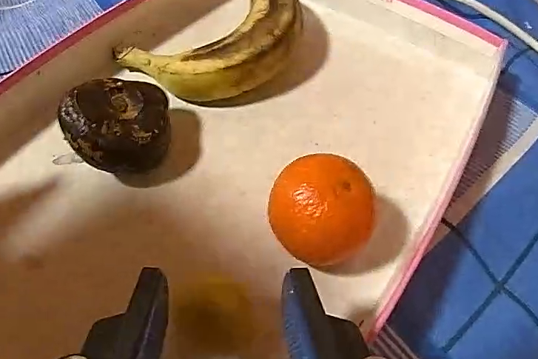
- Out of the tray seen at <388, 81> and the dark brown fruit seen at <116, 125>, which one is the farther away?
= tray
- Test: the dark brown fruit seen at <116, 125> width greater than 7.3cm?
= No.
